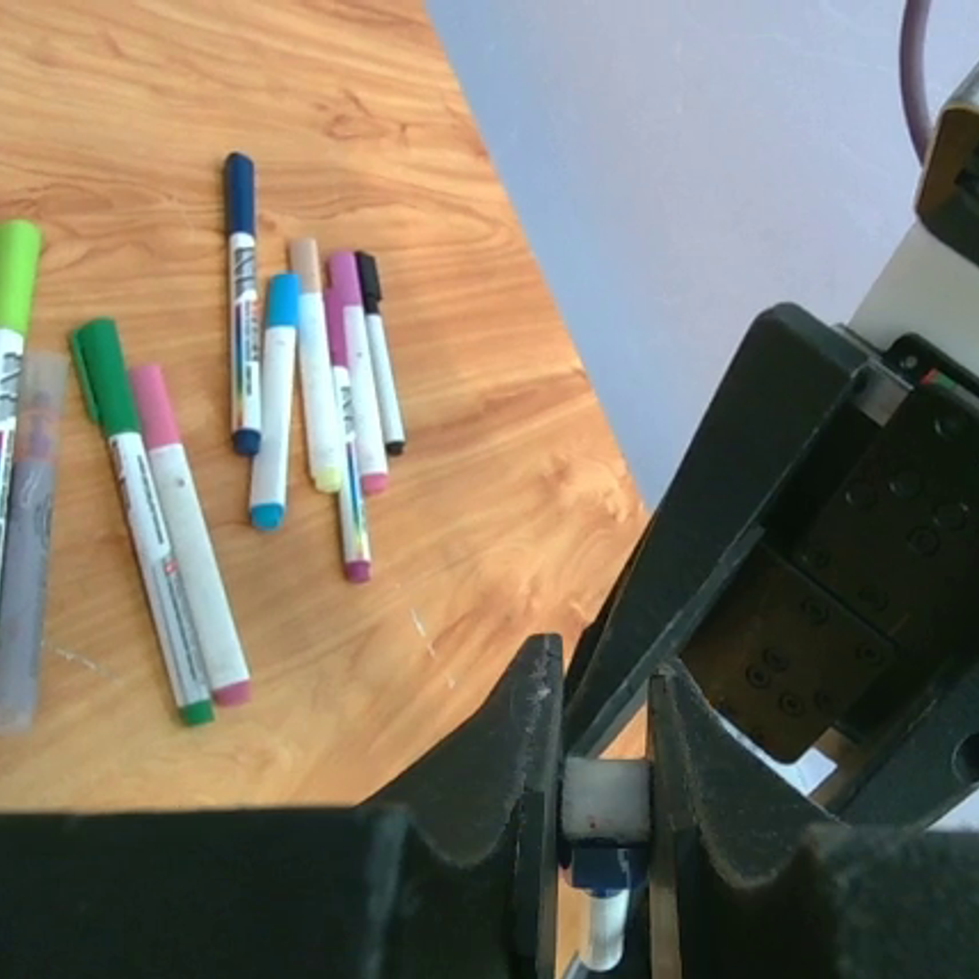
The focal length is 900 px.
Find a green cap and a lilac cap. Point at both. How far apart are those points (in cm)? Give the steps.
Green cap: pixel (12, 245), depth ≈ 27.8 cm
Lilac cap: pixel (149, 389), depth ≈ 30.7 cm
Gap across the image ≈ 5.0 cm
Depth gap = 30.7 − 27.8 = 2.9 cm
Straight-line distance = √(gap across the image² + depth gap²) = √(5.0² + 2.9²) = 5.8 cm
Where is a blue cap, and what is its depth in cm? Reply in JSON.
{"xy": [236, 170], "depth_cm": 38.0}
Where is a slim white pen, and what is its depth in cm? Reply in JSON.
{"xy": [316, 376], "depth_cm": 38.4}
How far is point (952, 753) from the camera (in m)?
0.158
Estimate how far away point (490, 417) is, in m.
0.518
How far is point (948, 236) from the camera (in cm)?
15.8
